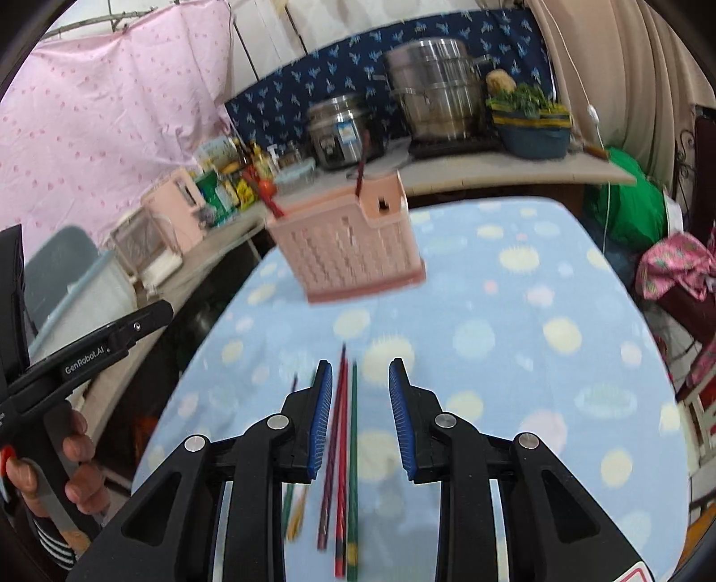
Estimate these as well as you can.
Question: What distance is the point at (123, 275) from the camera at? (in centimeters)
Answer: Roughly 47.0 centimeters.

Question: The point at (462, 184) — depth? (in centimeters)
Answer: That's 55.2 centimeters.

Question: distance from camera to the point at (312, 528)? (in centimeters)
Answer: Close to 18.3 centimeters.

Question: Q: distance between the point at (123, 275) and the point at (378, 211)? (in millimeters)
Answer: Approximately 588 millimeters.

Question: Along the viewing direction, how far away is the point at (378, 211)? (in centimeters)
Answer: The camera is 37.6 centimeters from the point at (378, 211).

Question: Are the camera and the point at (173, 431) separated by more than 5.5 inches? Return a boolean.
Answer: true

